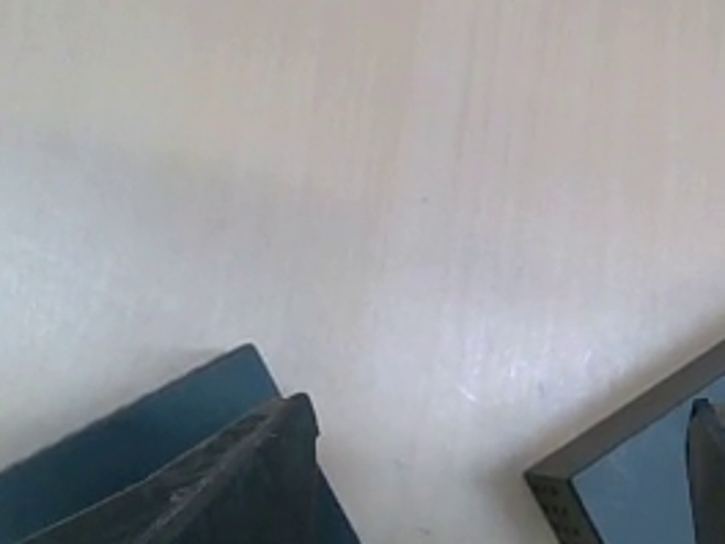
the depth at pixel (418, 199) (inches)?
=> Approximately 9.3 in.
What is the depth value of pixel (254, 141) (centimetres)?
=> Approximately 22.9 cm.
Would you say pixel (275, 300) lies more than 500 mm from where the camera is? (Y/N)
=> N.
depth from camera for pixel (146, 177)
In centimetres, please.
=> Approximately 22.3 cm.
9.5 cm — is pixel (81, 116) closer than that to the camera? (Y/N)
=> N.
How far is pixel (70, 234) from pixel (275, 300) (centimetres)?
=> Approximately 4.1 cm.
